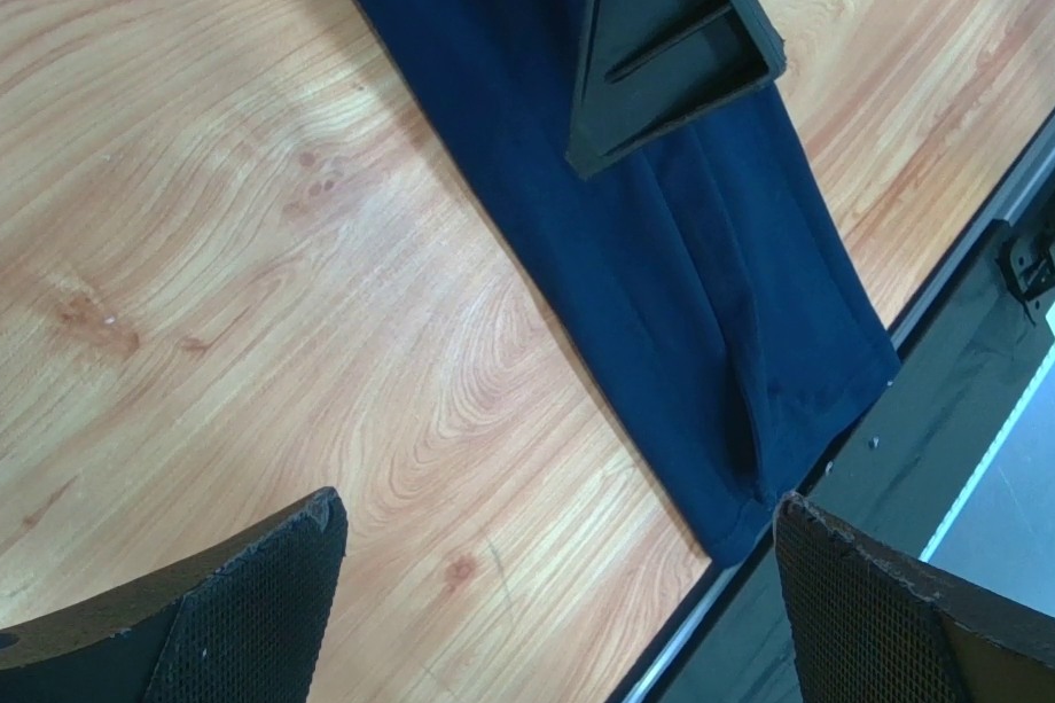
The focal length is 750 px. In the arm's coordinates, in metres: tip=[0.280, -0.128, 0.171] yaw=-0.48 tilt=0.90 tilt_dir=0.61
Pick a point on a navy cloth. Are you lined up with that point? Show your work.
Navy cloth: pixel (680, 252)
Spot straight below the gripper: (347, 425)
Error right in the picture ~ 0.157 m
Error up in the picture ~ 0.075 m
Picture right, in the arm's axes = (cos(yaw), sin(yaw)) = (cos(-0.48), sin(-0.48)) = (0.887, -0.462)
Picture up, in the arm's axes = (-sin(yaw), cos(yaw)) = (0.462, 0.887)
Move = error right * picture right + error up * picture up = 0.157 * (0.887, -0.462) + 0.075 * (0.462, 0.887) = (0.174, -0.006) m
Goal = tip + move = (0.280, -0.128) + (0.174, -0.006) = (0.454, -0.134) m
Length of the move = sqrt(0.174**2 + (-0.006)**2) = 0.174 m
Lined up (within 0.02 m)? 0.174 >= 0.02, so no
